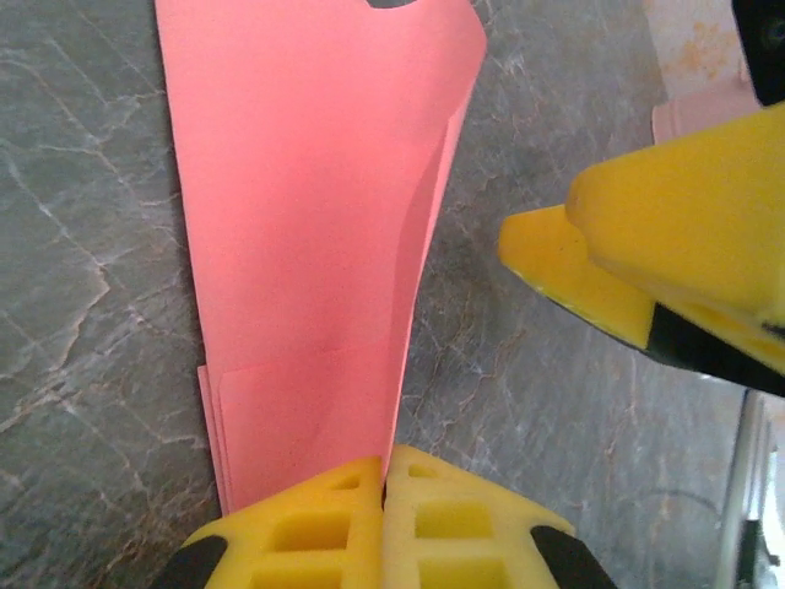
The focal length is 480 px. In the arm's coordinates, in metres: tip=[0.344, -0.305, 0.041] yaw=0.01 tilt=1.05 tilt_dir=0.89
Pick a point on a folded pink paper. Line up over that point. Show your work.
Folded pink paper: pixel (308, 246)
Where the gripper would land: (312, 469)
Gap right in the picture ~ -0.004 m
Gap up in the picture ~ 0.053 m
Picture right, in the arm's axes = (cos(yaw), sin(yaw)) = (cos(0.01), sin(0.01)) = (1.000, 0.010)
Picture up, in the arm's axes = (-sin(yaw), cos(yaw)) = (-0.010, 1.000)
Move = gap right * picture right + gap up * picture up = -0.004 * (1.000, 0.010) + 0.053 * (-0.010, 1.000) = (-0.005, 0.053) m
Target = tip + move = (0.344, -0.305) + (-0.005, 0.053) = (0.339, -0.252) m
Length of the move = sqrt((-0.005)**2 + 0.053**2) = 0.053 m
Already lined up (within 0.02 m)? 0.053 >= 0.02, so no
